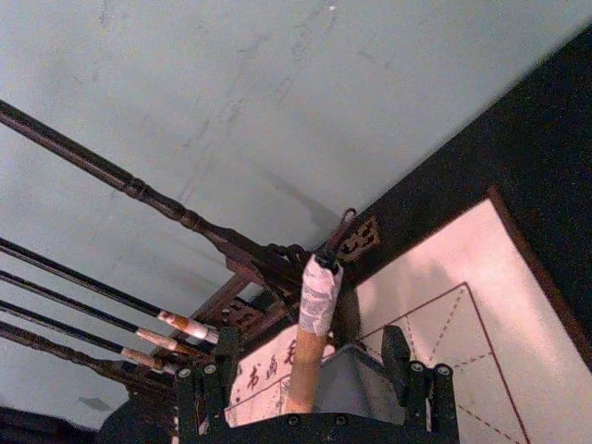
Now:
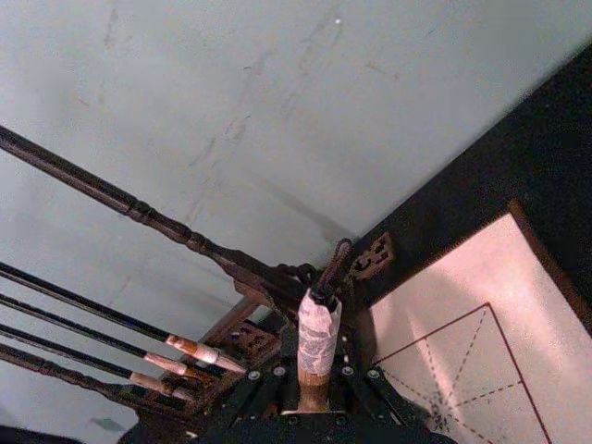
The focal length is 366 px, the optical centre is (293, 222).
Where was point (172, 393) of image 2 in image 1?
[162, 368]
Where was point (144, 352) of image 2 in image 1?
[136, 328]
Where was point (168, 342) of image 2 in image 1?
[160, 317]
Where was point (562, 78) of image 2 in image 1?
[544, 72]
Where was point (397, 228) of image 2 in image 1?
[383, 213]
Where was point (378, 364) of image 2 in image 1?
[362, 341]
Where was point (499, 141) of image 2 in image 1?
[482, 131]
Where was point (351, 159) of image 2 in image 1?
[341, 145]
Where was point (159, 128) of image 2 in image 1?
[153, 108]
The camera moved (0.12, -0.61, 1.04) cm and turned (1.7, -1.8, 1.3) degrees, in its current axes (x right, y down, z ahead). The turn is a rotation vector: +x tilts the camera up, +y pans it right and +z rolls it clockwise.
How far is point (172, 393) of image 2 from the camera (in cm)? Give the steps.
In image 1: (162, 368)
Lens distortion: small
Without the rotation = (162, 368) rotated by (-1.7, 1.8, -1.3) degrees = (177, 382)
Shift in y = 382 - 393 = -11 px
Pixels from centre = 382 - 222 = 160 px
Depth = (focal length * move down - pixels from centre * move ahead) / shift = (366 * (-0.61) - 160 * 1.04) / (-11) = (-223.26 - 166.4) / (-11) = -389.66 / (-11) = 35.4 cm
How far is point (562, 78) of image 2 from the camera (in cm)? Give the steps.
In image 1: (544, 72)
Lens distortion: small
Without the rotation = (544, 72) rotated by (-1.7, 1.8, -1.3) degrees = (555, 76)
Shift in x = 555 - 562 = -7 px, too small to triangulate
Depth by eye: about 26.8 cm
